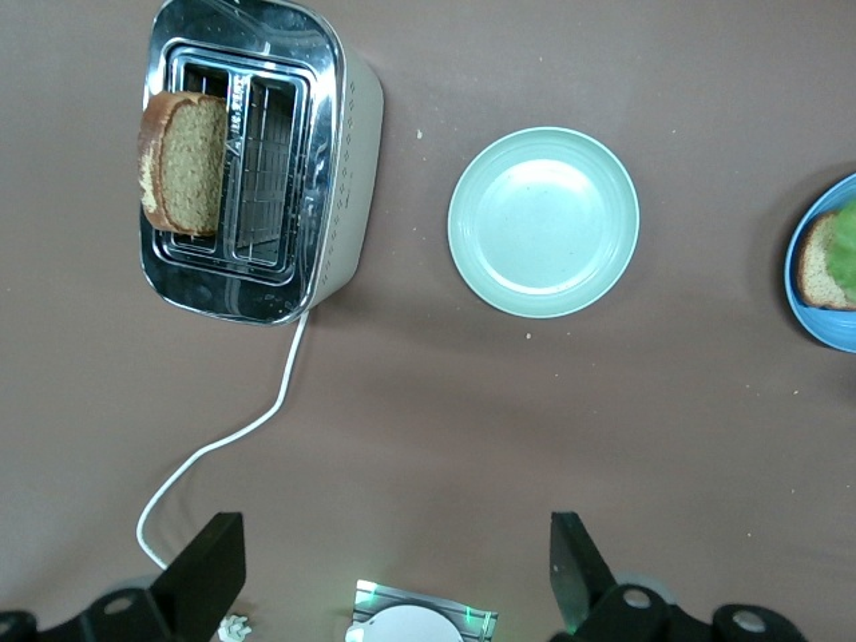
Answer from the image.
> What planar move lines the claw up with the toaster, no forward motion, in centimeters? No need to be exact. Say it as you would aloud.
eight centimetres to the left, twenty-one centimetres up
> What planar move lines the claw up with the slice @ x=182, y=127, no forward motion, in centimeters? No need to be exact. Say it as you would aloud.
seventeen centimetres to the left, nineteen centimetres up
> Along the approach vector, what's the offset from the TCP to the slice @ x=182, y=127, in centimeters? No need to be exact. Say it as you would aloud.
twenty-two centimetres
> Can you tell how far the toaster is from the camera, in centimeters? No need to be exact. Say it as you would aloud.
thirty-eight centimetres
